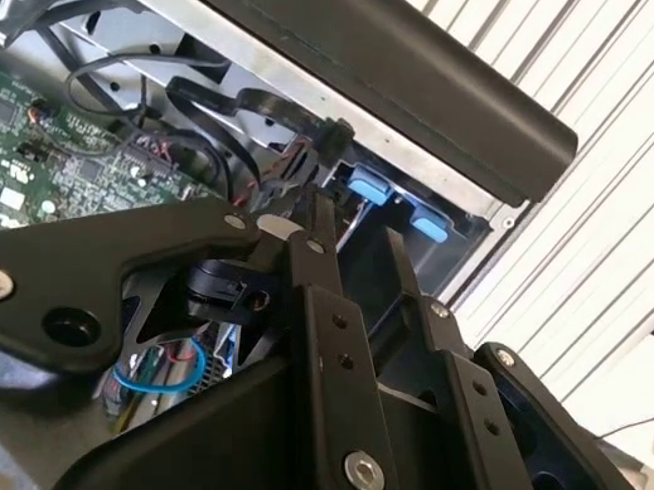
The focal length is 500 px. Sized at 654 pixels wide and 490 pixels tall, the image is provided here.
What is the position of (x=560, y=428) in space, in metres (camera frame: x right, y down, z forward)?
(0.047, 0.037, 0.099)

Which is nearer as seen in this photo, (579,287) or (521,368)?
(521,368)

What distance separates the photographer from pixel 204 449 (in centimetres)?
6.6

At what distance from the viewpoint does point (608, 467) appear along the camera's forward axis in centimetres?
9.1

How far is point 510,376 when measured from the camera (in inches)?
4.38

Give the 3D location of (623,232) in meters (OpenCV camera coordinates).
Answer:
(0.235, -0.010, 0.391)

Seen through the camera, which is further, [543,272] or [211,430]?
[543,272]

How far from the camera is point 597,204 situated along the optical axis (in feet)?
1.246

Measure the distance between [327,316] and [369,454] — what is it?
0.097 feet

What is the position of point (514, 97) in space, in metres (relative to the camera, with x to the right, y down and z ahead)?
(0.071, -0.055, 0.187)

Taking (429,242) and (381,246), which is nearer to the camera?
(381,246)

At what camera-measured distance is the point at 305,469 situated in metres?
0.065

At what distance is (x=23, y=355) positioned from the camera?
61mm

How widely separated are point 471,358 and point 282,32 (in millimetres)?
121

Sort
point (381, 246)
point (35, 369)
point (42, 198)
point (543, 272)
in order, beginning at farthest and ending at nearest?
1. point (543, 272)
2. point (42, 198)
3. point (381, 246)
4. point (35, 369)

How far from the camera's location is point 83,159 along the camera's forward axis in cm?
32.7

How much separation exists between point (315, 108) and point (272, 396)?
12.2cm

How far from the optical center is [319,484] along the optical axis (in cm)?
6.1

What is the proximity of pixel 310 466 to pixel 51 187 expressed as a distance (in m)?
0.332

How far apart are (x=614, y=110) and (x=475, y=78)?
225 mm

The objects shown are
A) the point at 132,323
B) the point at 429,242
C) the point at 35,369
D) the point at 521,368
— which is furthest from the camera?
the point at 429,242

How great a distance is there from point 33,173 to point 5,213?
3.7 centimetres

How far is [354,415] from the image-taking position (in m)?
0.074
